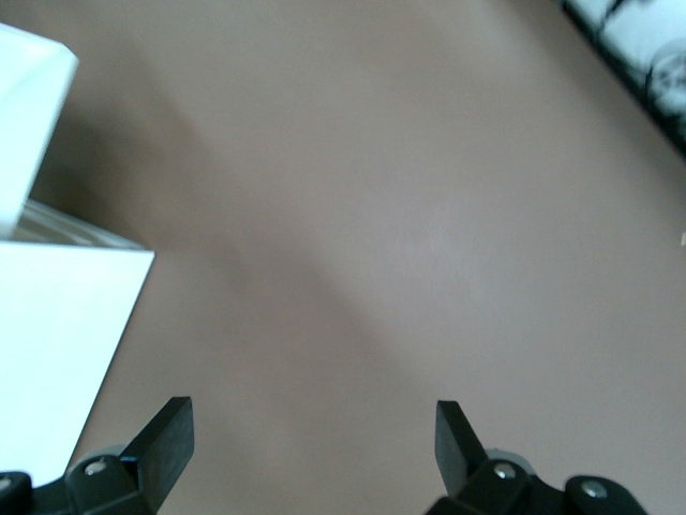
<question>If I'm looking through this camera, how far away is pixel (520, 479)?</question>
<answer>About 0.101 meters.</answer>
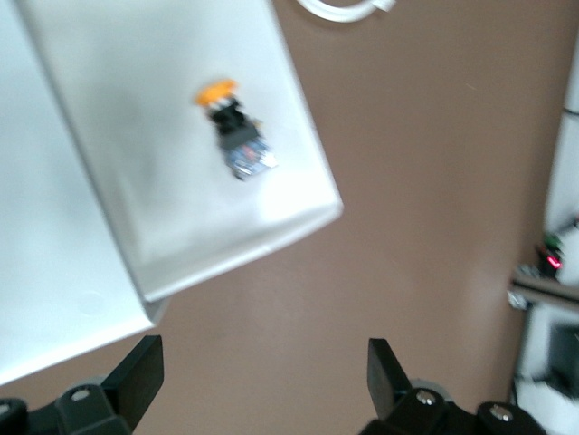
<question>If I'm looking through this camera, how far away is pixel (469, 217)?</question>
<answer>About 0.605 meters.</answer>
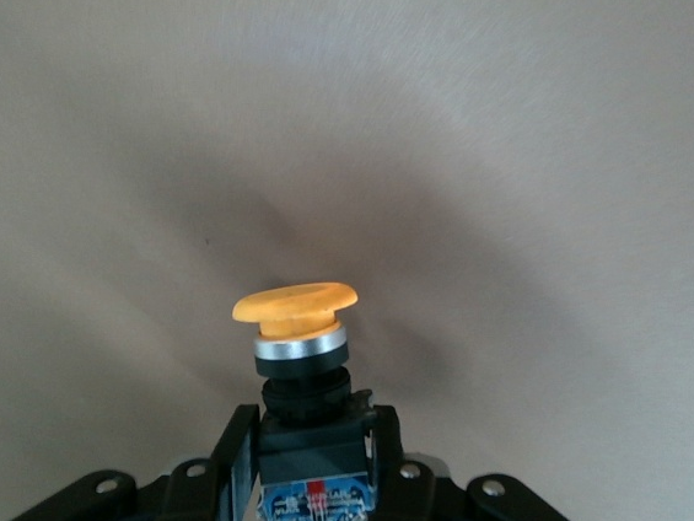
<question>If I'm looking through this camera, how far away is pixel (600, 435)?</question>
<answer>About 0.192 meters.</answer>
